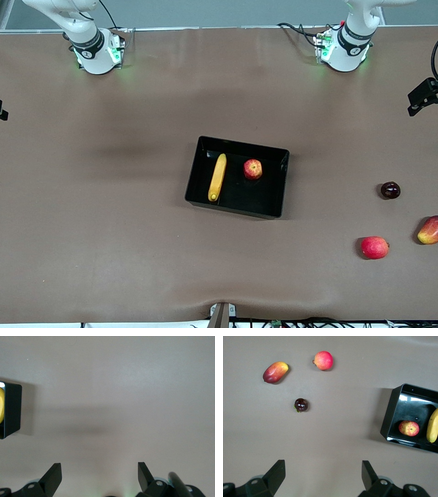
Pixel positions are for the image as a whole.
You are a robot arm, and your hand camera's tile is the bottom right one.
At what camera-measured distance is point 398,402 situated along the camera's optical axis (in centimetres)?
60.9

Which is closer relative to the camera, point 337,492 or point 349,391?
point 349,391

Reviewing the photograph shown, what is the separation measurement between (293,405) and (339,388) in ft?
0.76

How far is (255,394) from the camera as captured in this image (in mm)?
617

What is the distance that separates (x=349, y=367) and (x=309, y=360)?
185mm

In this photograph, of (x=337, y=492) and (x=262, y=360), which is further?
(x=337, y=492)

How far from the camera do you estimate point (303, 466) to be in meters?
0.66

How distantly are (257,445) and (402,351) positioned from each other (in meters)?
0.82

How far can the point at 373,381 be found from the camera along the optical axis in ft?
1.96

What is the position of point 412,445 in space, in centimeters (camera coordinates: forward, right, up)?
(61.1, 38.4, -12.9)

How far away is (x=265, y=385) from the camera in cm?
61.1

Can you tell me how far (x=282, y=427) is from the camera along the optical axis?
24.94 inches

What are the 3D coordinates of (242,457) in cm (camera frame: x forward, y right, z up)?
(65.6, -45.4, -20.2)

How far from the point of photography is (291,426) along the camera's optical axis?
0.63 metres

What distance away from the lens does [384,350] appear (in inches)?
22.86

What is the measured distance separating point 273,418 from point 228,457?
0.31 m
